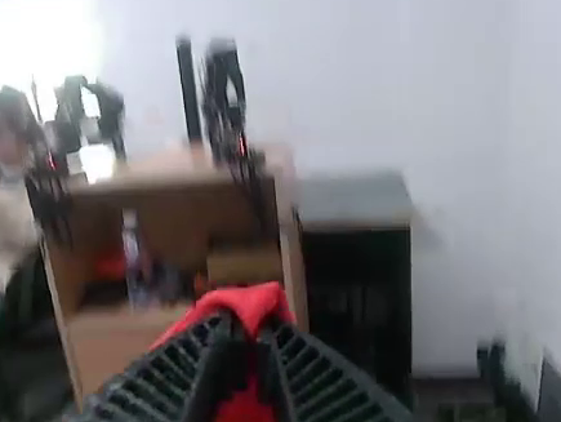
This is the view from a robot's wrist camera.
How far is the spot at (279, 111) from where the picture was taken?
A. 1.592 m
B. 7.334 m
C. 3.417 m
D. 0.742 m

A. 1.592 m

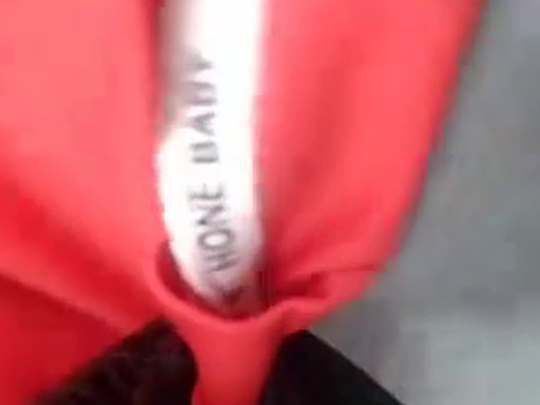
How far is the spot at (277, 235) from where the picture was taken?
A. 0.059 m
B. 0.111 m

B. 0.111 m

